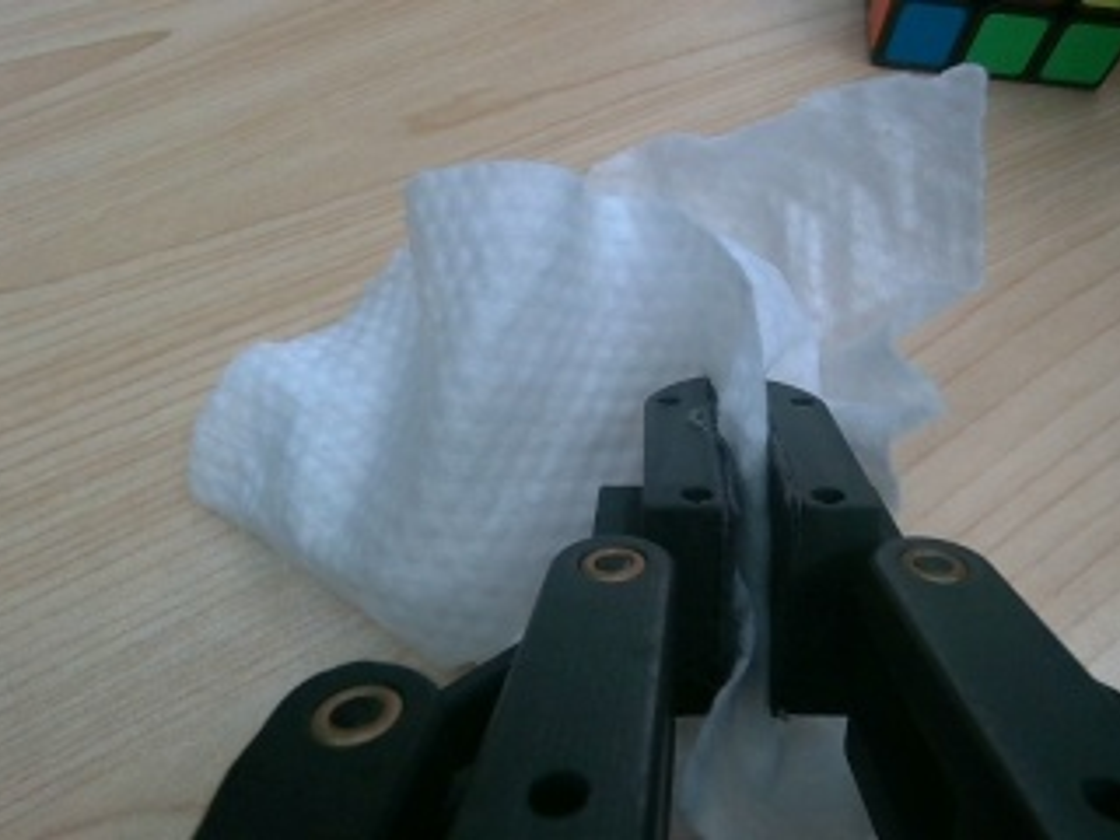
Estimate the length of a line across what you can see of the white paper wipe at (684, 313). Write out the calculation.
Physical span: about 13.1 cm
Opposite edges: (228, 517), (982, 180)
Span in the image = sqrt((982 - 228)^2 + (517 - 180)^2) = 826 px
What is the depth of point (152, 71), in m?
0.165
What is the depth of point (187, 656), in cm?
11.2
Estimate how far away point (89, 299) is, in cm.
13.8
